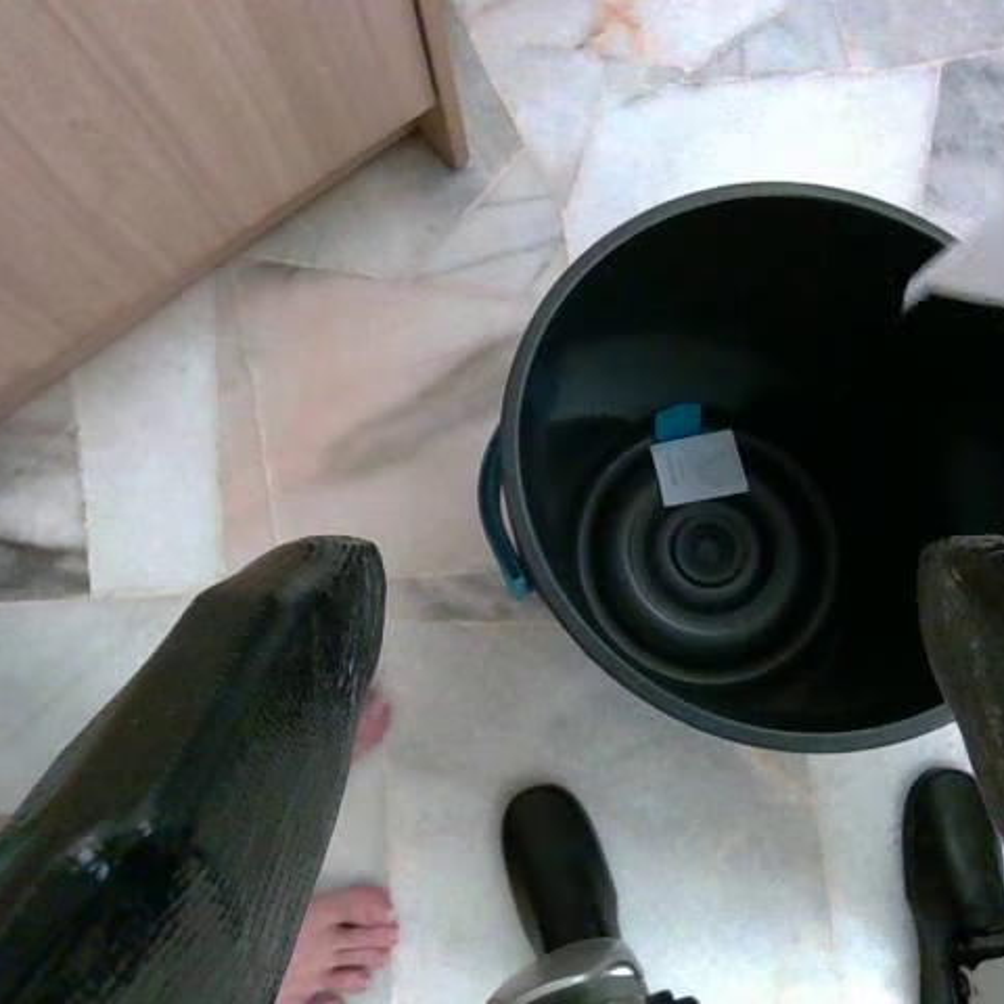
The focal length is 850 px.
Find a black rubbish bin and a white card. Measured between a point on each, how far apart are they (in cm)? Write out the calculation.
Black rubbish bin: at (754, 611), depth ~ 66.2 cm
White card: at (697, 469), depth ~ 69.1 cm
Offset across the image ~ 12.0 cm
Depth offset = 69.1 - 66.2 = 2.9 cm
Total distance = sqrt(offset across the image**2 + depth offset**2) = sqrt(12.0**2 + 2.9**2) = 12.3 cm
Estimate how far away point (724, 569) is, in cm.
67.1
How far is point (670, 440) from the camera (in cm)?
69.7
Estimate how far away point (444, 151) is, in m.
0.753
